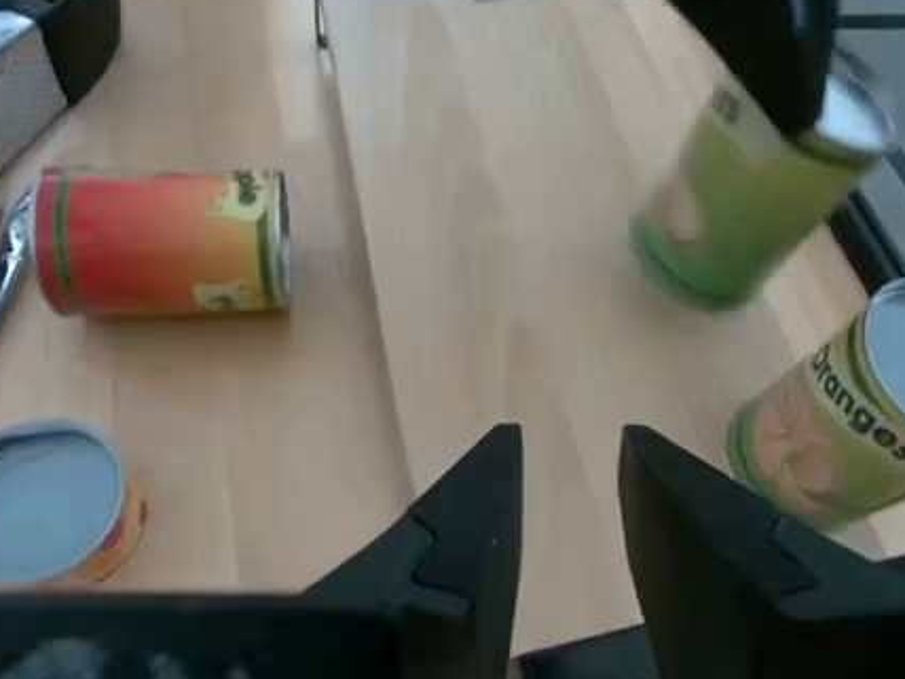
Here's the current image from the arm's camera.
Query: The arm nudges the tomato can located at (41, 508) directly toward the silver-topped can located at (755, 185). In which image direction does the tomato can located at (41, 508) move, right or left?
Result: right
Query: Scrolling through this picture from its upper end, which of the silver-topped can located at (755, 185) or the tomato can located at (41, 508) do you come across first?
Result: the silver-topped can
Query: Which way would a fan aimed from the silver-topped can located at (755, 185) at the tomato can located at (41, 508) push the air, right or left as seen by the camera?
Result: left
